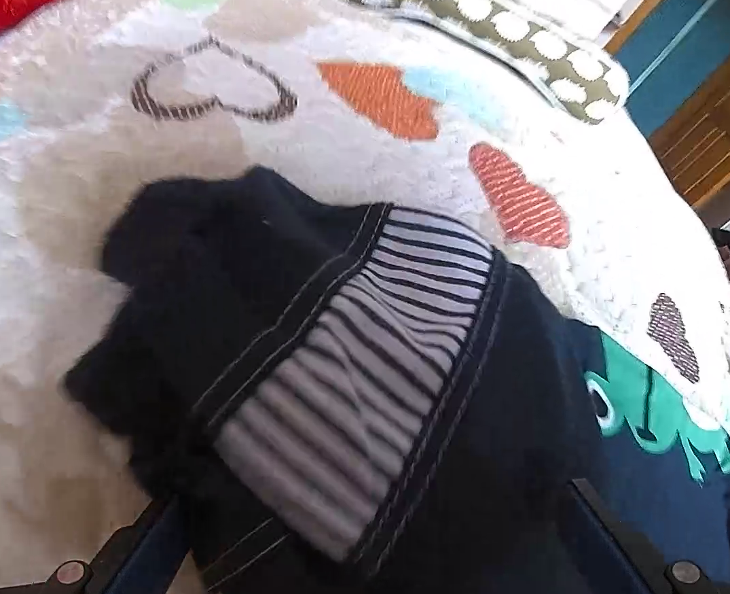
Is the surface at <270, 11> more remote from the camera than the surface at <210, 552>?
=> yes
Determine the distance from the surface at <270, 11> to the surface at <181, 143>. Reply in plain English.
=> Roughly 228 mm in a straight line.
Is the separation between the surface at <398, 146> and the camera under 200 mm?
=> no
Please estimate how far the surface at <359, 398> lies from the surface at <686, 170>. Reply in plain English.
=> Best guess: 2866 mm.
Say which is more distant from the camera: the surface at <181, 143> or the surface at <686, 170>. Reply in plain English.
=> That would be the surface at <686, 170>.
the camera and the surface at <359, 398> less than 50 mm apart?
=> no
